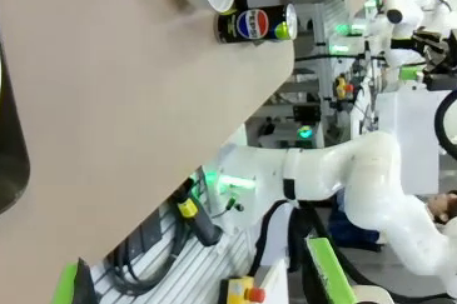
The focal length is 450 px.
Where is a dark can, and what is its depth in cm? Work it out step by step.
Position in the image: (272, 23)
Edges: (216, 25), (297, 21)
Apparent size = sqrt((297 - 216)**2 + (25 - 21)**2) = 81 px
Physical size ~ 12.3 cm
Distance from the camera = focal length * physical size / apparent size = 450 * 12.3 / 81 = 68.3 cm
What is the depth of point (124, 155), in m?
0.477
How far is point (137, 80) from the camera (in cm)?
50.0
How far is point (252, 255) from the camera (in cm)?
117.5
